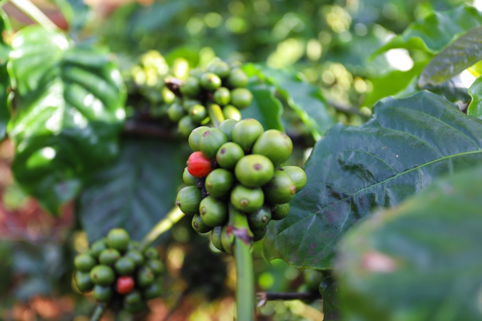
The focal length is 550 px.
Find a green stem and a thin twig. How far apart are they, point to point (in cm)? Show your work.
Green stem: pixel (161, 227), depth: about 27.0 cm
Thin twig: pixel (285, 296), depth: about 24.4 cm
Gap across the image: about 6.5 cm
Depth gap = 27.0 - 24.4 = 2.6 cm
Total distance = sqrt(gap across the image^2 + depth gap^2) = sqrt(6.5^2 + 2.6^2) = 7.0 cm
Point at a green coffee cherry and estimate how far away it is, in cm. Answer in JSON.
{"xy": [274, 146], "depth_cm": 18.9}
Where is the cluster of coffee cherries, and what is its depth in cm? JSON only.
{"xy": [238, 177], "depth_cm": 18.5}
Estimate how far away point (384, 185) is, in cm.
21.2
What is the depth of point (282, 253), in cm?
21.5
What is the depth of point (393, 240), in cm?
15.0
